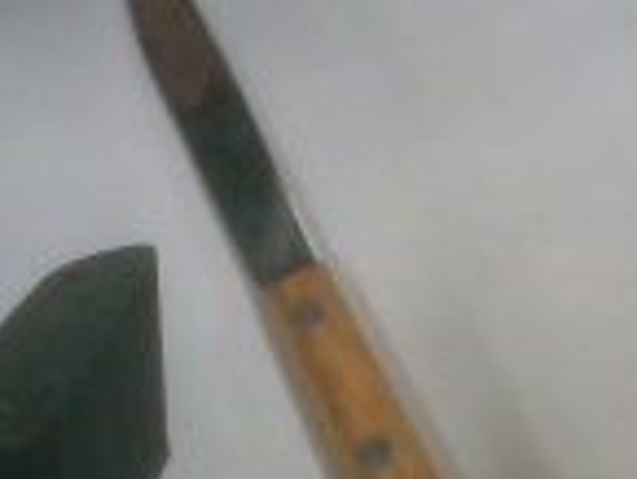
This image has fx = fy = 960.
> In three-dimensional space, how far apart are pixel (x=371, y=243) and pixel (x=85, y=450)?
That's roughly 11.0 centimeters.
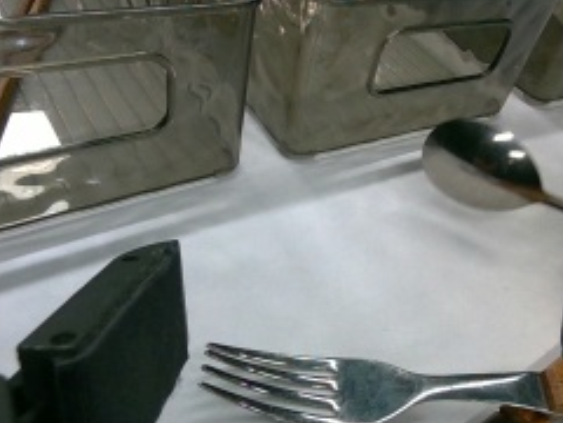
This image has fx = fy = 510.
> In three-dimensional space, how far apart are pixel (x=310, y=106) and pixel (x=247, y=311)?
That's roughly 9.3 centimeters.
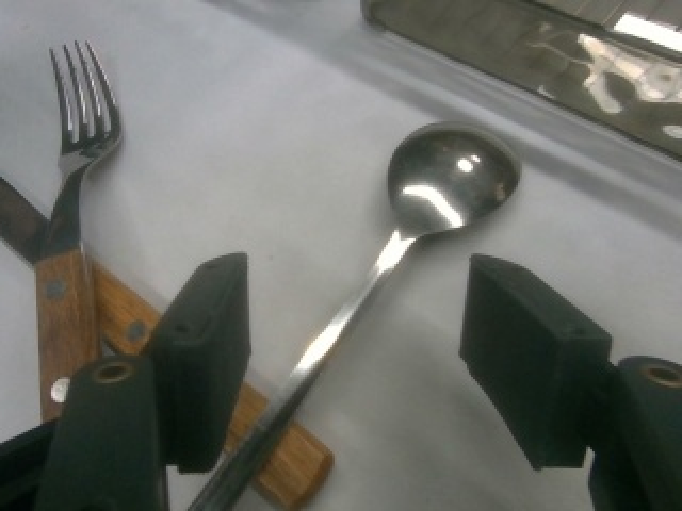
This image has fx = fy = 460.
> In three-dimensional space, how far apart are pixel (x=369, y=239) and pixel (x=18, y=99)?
That's roughly 16.0 centimeters.
